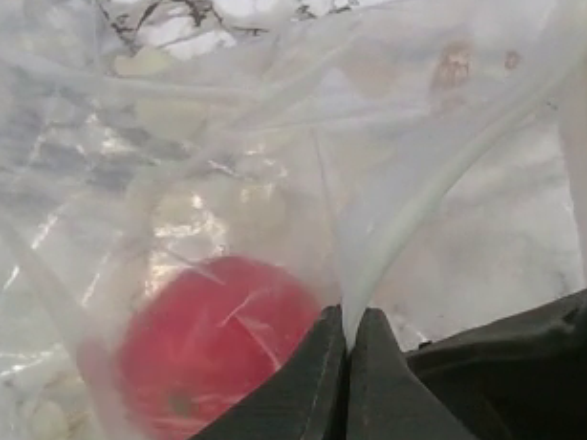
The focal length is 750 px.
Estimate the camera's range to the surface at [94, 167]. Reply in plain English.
The z-distance from the camera to the surface at [94, 167] is 34.0cm.
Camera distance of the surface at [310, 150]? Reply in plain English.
From the lens, the surface at [310, 150] is about 33.6cm away.
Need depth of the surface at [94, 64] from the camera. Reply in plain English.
The surface at [94, 64] has a depth from the camera of 35.2cm.
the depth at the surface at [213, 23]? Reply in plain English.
From where the picture was taken, the surface at [213, 23] is about 35.3cm away.
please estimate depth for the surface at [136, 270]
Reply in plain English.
The surface at [136, 270] lies at roughly 33.1cm from the camera.
